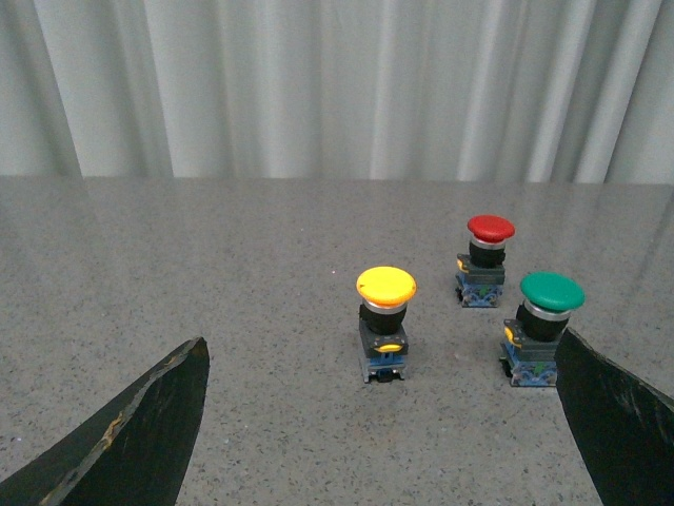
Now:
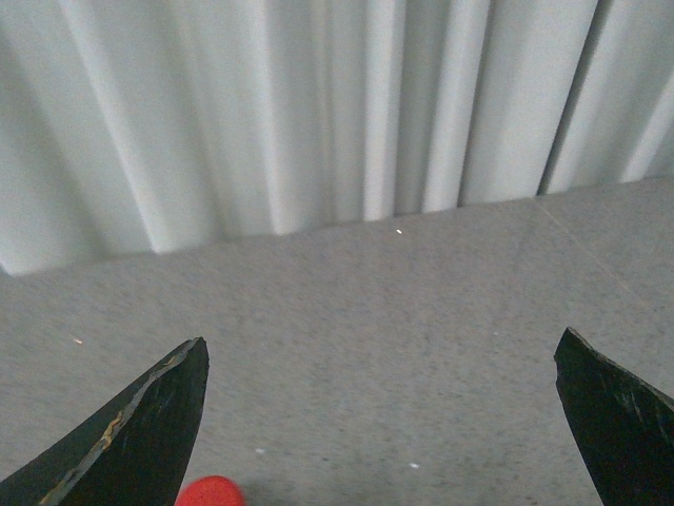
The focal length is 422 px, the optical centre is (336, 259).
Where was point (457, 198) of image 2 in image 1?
[609, 171]
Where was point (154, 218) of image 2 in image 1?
[380, 144]
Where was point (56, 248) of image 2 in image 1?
[304, 159]
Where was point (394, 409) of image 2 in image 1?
[574, 259]
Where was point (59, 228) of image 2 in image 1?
[311, 144]
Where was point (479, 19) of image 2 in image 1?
[654, 17]
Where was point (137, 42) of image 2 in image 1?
[408, 16]
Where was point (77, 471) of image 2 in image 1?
on the gripper
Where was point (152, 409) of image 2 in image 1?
on the gripper
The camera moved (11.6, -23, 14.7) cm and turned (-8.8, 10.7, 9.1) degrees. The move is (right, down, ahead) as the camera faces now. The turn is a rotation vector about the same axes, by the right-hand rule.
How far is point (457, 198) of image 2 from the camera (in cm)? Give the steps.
Match in image 1: (609, 171)
Lens distortion: small
Corrected for the turn = (609, 171) rotated by (8.8, -10.7, -9.1) degrees = (498, 77)
Parallax in y = 77 - 198 = -121 px
Pixels from centre = 77 - 259 = -182 px
Depth = (focal length · move down - pixels from centre · move ahead) / parallax = (422 · (-23) - (-182) · 14.7) / (-121) = (-9706 - (-2675.4)) / (-121) = -7030.6 / (-121) = 58.1 cm
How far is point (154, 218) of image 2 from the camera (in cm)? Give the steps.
Match in image 1: (380, 144)
Lens distortion: small
Corrected for the turn = (380, 144) rotated by (8.8, -10.7, -9.1) degrees = (276, 71)
Parallax in y = 71 - 218 = -147 px
Pixels from centre = 71 - 259 = -188 px
Depth = (focal length · move down - pixels from centre · move ahead) / parallax = (422 · (-23) - (-188) · 14.7) / (-147) = (-9706 - (-2763.6)) / (-147) = -6942.4 / (-147) = 47.2 cm
